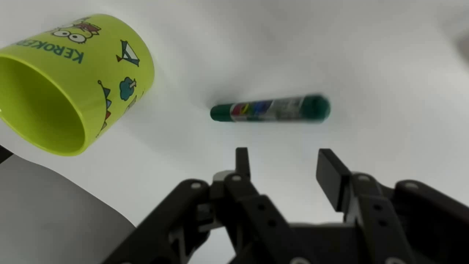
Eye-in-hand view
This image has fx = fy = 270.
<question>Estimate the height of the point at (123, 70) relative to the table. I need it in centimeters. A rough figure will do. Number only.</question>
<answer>4</answer>
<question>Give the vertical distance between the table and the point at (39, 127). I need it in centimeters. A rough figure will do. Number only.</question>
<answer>8</answer>
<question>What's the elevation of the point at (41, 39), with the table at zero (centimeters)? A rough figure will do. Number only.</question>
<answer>7</answer>
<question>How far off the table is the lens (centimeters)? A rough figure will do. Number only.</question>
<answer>20</answer>
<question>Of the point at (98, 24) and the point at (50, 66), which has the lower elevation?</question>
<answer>point at (98, 24)</answer>
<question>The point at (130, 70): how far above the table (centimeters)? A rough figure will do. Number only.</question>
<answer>3</answer>
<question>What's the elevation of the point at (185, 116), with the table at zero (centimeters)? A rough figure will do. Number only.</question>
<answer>0</answer>
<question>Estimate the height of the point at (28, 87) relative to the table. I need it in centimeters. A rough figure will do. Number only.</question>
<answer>7</answer>
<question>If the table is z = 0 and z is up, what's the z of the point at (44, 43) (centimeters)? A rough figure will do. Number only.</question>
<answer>7</answer>
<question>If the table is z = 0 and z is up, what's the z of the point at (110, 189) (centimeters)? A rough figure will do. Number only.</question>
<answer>0</answer>
